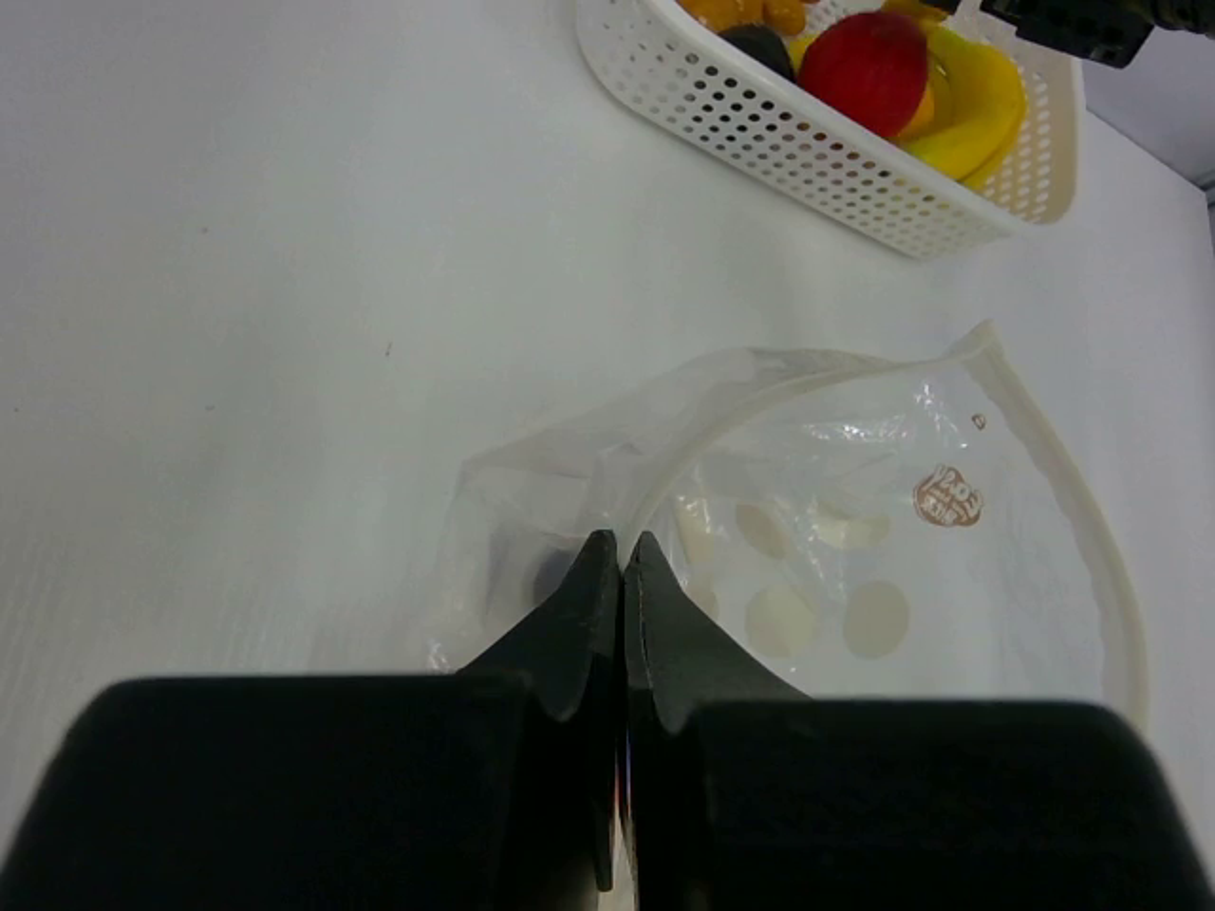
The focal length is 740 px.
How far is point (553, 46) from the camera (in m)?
0.400
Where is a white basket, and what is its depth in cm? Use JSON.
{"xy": [655, 57], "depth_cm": 36.3}
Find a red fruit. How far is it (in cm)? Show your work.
Pixel: (866, 65)
Edge pixels: (820, 35), (923, 92)
Span in the image = √((923 − 820)² + (92 − 35)²) = 118 px
Real span ≈ 6.7 cm
Depth = focal length × real span / span in the image = 740 × 6.7 / 118 = 42.0 cm
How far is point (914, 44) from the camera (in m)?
0.404
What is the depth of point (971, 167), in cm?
45.3
